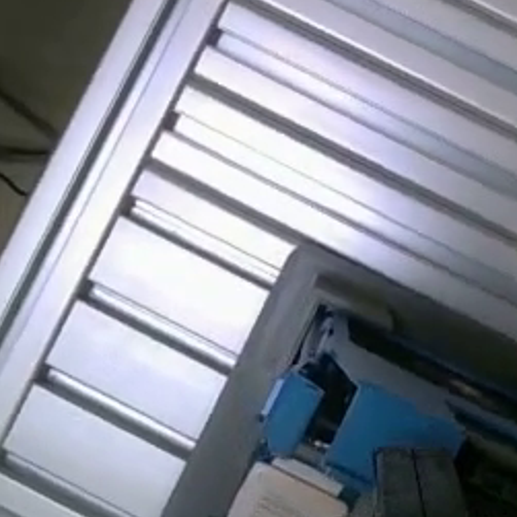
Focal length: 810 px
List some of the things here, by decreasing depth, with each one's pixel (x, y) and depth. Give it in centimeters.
blue plastic part: [375, 417]; 17.7 cm
blue plastic part: [293, 400]; 17.6 cm

